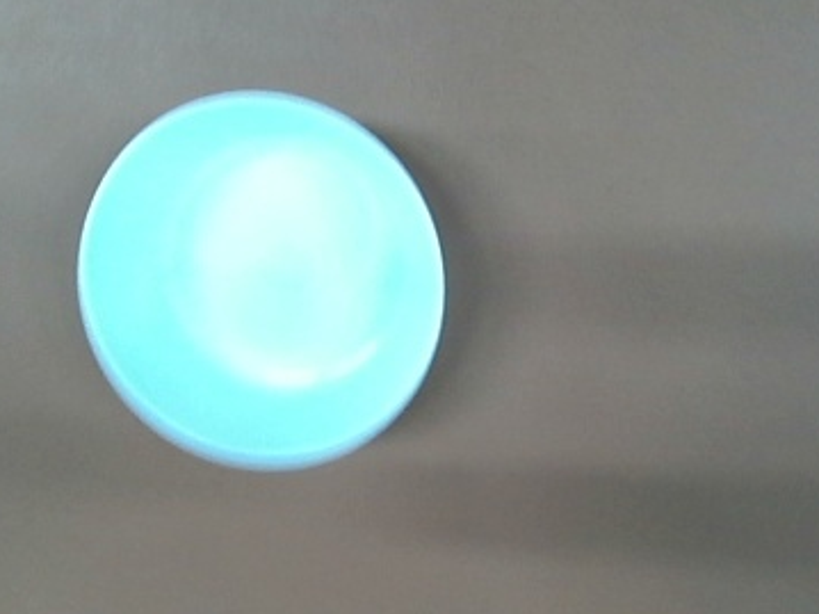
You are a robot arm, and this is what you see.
Question: Quick one: is the blue bowl at pixel (263, 256) under 16 cm wide?
Answer: yes

